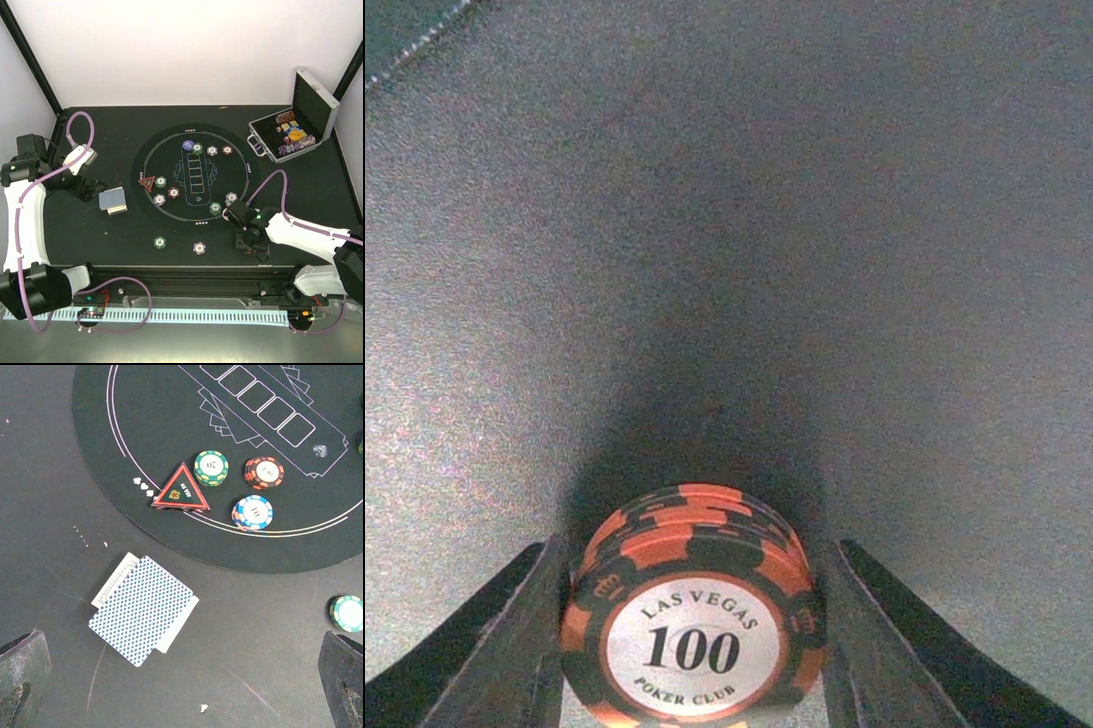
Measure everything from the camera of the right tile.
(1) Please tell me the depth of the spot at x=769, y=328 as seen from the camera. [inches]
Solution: 3.6 inches.
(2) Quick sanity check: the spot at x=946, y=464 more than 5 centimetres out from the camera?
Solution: Yes.
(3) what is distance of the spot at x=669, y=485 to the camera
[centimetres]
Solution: 9.7 centimetres.
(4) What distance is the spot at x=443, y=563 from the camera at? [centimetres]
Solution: 9.7 centimetres.
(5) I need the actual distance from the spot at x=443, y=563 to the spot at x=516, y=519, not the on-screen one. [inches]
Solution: 0.6 inches.
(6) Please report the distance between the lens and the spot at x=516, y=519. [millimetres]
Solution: 96 millimetres.
